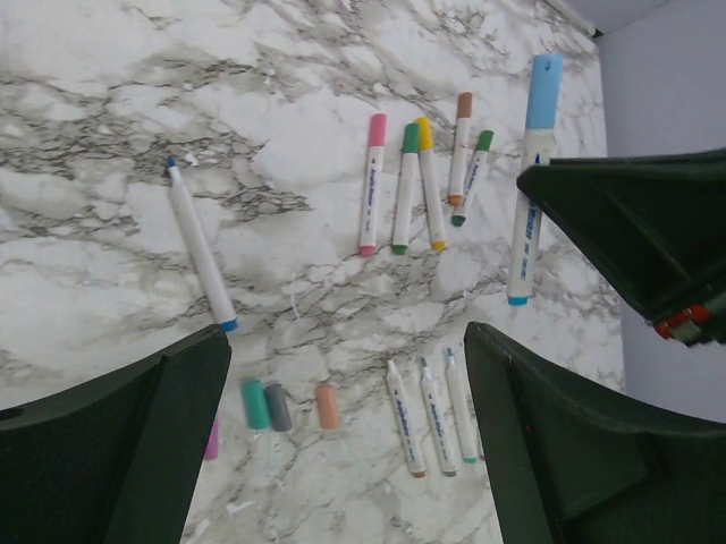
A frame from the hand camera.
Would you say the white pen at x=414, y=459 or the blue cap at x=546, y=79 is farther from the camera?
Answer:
the white pen
